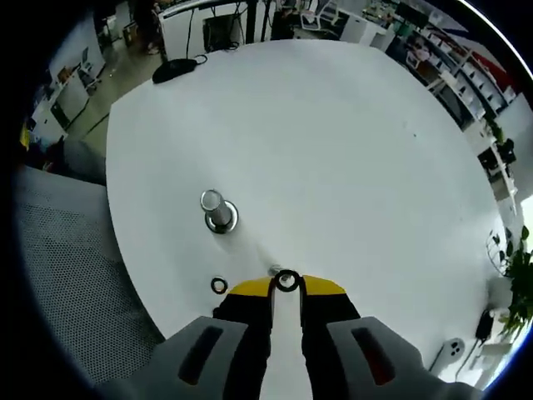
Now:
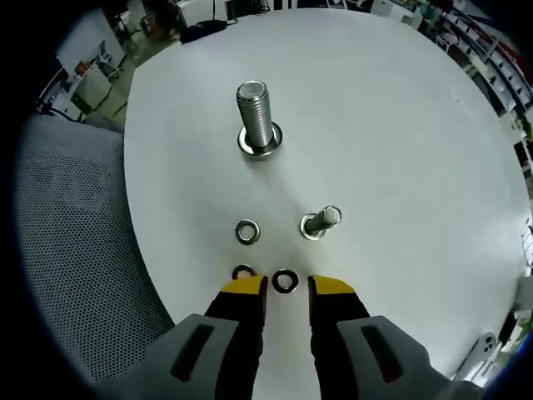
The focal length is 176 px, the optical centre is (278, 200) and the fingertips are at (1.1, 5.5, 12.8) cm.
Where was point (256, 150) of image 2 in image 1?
[219, 227]
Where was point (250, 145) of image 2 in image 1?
[213, 223]
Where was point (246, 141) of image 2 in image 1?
[211, 219]
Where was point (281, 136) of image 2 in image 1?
[238, 213]
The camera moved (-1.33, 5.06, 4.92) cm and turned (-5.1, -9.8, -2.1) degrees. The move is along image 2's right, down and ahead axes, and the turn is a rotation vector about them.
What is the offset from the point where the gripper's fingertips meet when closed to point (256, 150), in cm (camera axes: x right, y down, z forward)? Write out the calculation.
Same point in image 1: (219, 227)
Lens distortion: small
With the camera's turn undone = (219, 227) rotated by (5.1, 9.8, 2.1) degrees = (251, 209)
Disparity in y = 209 − 150 = 59 px
Pixels from centre = 209 − 200 = 9 px
Depth = (focal length × move down − pixels from centre × move ahead) ÷ disparity = (176 × 5.06 − 9 × 4.92) ÷ 59 = (890.56 − 44.28) ÷ 59 = 846.28 ÷ 59 = 14.3 cm
Right of the camera = (x − centre x) × depth ÷ focal length = (256 − 278) × 14.3 ÷ 176 = -1.8 cm
Down from the camera = (y − centre y) × depth ÷ focal length = (150 − 200) × 14.3 ÷ 176 = -4.1 cm
From the fingertips = (right, down, depth) − fingertips = (-1.8, -4.1, 14.3) − (1.1, 5.5, 12.8) = (-2.9, -9.6, 1.5) cm
Would the fingertips close on that exact spot? no
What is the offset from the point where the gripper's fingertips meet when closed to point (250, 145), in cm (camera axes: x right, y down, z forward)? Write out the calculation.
Same point in image 1: (213, 223)
Lens distortion: small
With the camera's turn undone = (213, 223) rotated by (5.1, 9.8, 2.1) degrees = (245, 205)
Disparity in y = 205 − 145 = 60 px
Pixels from centre = 205 − 200 = 5 px
Depth = (focal length × move down − pixels from centre × move ahead) ÷ disparity = (176 × 5.06 − 5 × 4.92) ÷ 60 = (890.56 − 24.6) ÷ 60 = 865.96 ÷ 60 = 14.4 cm
Right of the camera ≈ -2.4 cm
Down from the camera ≈ -4.7 cm
From the fingertips = (right, down, depth) − fingertips = (-2.4, -4.7, 14.4) − (1.1, 5.5, 12.8) = (-3.5, -10.2, 1.6) cm
Would the fingertips close on that exact spot? no
